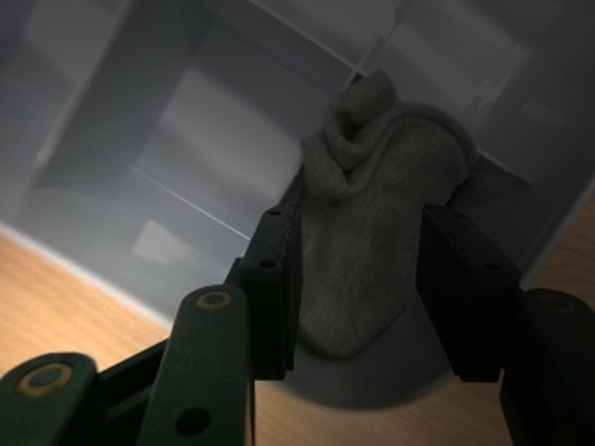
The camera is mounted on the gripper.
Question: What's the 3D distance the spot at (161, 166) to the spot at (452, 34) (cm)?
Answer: 13.0 cm

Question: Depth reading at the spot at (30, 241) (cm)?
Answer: 9.7 cm

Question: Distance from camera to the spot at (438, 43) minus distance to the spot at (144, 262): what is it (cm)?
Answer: 4.1 cm

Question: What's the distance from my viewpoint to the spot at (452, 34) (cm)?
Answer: 15.7 cm

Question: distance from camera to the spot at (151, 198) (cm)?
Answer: 16.2 cm

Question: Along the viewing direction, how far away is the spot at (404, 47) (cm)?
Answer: 15.9 cm

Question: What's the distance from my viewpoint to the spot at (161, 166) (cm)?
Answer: 17.1 cm

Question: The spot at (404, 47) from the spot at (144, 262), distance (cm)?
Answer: 12.6 cm

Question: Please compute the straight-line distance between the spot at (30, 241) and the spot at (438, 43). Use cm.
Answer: 15.3 cm

